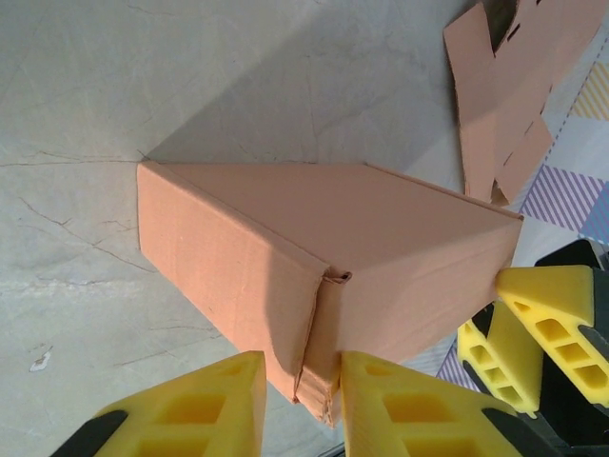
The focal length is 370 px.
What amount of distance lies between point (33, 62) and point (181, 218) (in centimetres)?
6.4

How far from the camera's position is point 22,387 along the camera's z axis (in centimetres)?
14.9

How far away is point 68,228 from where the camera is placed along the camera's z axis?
138mm

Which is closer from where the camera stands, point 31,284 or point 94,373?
point 31,284

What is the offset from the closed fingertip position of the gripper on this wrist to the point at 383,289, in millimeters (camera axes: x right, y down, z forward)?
(21, -19, 6)

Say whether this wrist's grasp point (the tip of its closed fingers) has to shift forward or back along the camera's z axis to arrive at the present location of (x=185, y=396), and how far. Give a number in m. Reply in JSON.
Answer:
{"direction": "back", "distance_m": 0.023}

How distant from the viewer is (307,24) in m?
0.17

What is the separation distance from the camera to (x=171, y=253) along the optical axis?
137 mm

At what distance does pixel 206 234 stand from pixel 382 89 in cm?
16.5

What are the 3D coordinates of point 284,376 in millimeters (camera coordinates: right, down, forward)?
(-4, 39, 100)

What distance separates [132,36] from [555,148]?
69.4cm

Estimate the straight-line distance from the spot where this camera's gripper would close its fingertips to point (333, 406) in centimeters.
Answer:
1.3

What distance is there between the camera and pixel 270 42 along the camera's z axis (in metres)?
0.17

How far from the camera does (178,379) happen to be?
0.07 metres

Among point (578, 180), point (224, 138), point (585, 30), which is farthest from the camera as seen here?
point (578, 180)

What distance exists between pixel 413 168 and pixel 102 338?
24.1 centimetres

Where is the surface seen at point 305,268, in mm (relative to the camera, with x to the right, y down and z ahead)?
(2, 9, 87)

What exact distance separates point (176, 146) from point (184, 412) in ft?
0.37

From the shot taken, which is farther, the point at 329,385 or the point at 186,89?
the point at 186,89

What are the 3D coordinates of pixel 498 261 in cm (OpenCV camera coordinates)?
(9.2, 1.5, 17.1)

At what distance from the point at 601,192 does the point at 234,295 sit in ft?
2.22

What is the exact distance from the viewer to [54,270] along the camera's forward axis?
0.461 feet

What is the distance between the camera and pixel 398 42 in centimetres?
22.4

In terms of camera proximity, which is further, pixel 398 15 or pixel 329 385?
pixel 398 15

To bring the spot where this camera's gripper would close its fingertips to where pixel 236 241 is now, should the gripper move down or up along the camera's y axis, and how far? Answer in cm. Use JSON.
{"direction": "up", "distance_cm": 3.2}

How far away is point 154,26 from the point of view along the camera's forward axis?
0.13 m

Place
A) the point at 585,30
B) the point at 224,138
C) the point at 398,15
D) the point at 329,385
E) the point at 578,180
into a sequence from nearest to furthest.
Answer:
1. the point at 329,385
2. the point at 224,138
3. the point at 398,15
4. the point at 585,30
5. the point at 578,180
